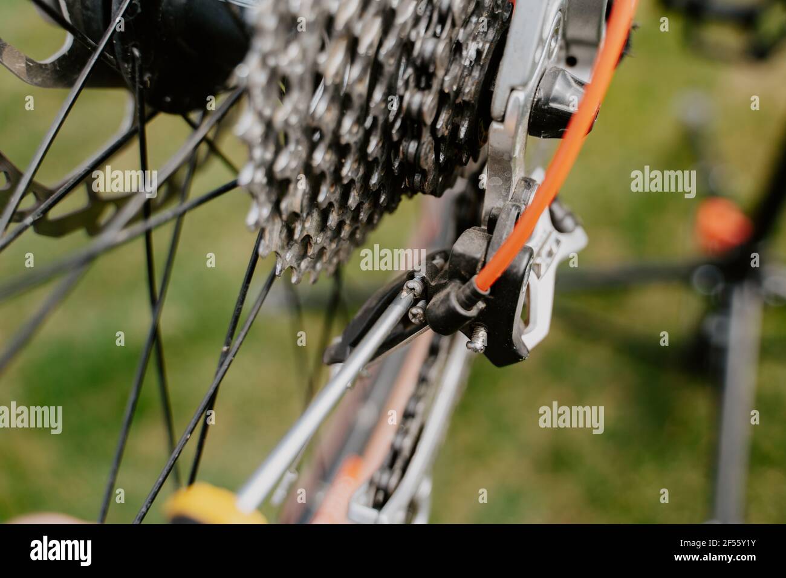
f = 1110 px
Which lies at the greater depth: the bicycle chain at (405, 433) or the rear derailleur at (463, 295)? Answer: Probably the bicycle chain.
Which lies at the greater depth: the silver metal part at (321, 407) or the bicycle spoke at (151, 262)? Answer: Probably the bicycle spoke.
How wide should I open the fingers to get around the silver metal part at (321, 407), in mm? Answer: roughly 4 mm
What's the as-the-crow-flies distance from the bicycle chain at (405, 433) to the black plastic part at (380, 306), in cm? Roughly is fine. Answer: I get 7 cm.
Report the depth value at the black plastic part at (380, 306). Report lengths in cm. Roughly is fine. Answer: Around 27 cm.
